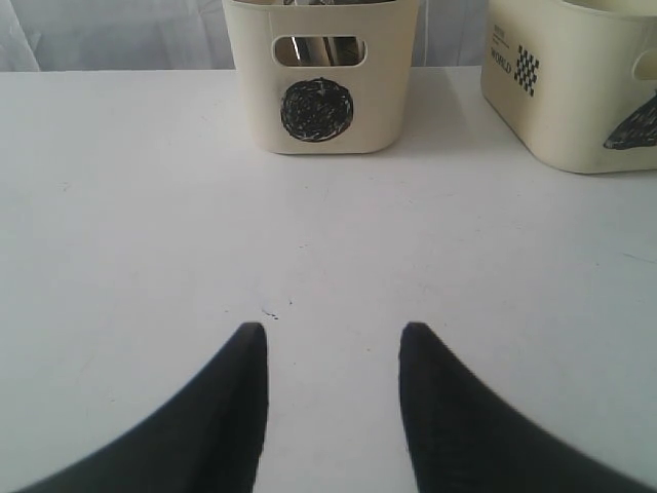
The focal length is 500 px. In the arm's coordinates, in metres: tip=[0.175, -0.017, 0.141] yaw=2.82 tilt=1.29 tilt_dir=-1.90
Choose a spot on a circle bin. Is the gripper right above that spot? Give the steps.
Circle bin: at (320, 108)
Spot straight below the gripper: below the picture
Error right in the picture ~ -0.006 m
Error up in the picture ~ 0.355 m
Picture right, in the arm's axes = (cos(yaw), sin(yaw)) = (cos(2.82), sin(2.82)) = (-0.949, 0.316)
Picture up, in the arm's axes = (-sin(yaw), cos(yaw)) = (-0.316, -0.949)
Move = error right * picture right + error up * picture up = -0.006 * (-0.949, 0.316) + 0.355 * (-0.316, -0.949) = (-0.106, -0.339) m
Target = tip + move = (0.175, -0.017) + (-0.106, -0.339) = (0.069, -0.356) m
Length of the move = sqrt((-0.106)**2 + (-0.339)**2) = 0.355 m
Lined up (within 0.02 m)? 0.355 >= 0.02, so no
